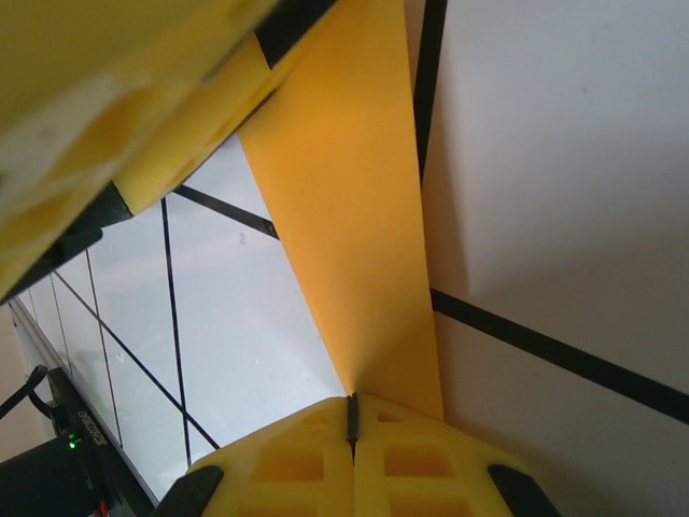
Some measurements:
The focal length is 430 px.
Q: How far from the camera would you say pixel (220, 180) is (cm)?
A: 11.7
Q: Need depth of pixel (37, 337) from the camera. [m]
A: 0.433
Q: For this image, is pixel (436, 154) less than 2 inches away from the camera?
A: No.
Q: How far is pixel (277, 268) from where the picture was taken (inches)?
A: 4.3
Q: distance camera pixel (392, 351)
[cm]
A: 8.2
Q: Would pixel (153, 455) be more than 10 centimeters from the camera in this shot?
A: Yes.
